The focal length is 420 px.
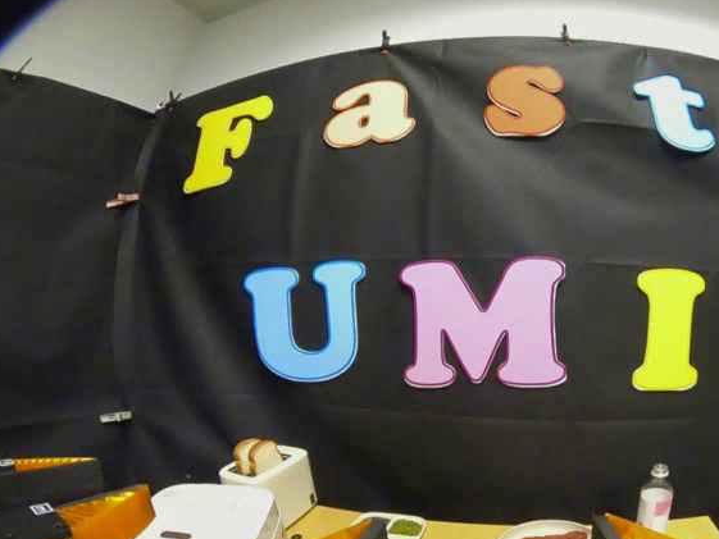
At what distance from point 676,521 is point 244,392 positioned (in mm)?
1047

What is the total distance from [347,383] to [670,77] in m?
1.250

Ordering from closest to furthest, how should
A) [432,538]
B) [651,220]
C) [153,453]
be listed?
1. [432,538]
2. [651,220]
3. [153,453]

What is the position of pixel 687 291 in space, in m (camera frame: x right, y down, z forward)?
(0.697, 0.023, 0.676)

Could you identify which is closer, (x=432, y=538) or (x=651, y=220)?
(x=432, y=538)

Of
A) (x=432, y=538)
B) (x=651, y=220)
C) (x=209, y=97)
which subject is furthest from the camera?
(x=209, y=97)

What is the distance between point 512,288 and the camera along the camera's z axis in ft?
2.708

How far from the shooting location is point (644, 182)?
75.5 cm

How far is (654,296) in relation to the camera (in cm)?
70.5

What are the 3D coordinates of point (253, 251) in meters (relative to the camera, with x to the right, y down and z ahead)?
(-0.280, -0.060, 1.047)

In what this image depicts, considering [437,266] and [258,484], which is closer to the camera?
[258,484]

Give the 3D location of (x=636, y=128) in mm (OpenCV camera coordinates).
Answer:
(622, -433, 781)

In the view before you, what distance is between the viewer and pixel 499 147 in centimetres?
89.4

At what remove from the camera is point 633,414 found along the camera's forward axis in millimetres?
670

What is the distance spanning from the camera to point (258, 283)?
102.6 cm

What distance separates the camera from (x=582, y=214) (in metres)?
0.797

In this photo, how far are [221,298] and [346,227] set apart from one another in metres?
0.386

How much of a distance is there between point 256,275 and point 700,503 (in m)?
1.284

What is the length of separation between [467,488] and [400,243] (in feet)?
2.158

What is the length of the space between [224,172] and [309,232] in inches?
14.37

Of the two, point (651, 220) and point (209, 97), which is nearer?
point (651, 220)

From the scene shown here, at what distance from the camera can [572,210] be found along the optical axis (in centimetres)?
80.7

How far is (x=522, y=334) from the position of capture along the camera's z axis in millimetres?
799
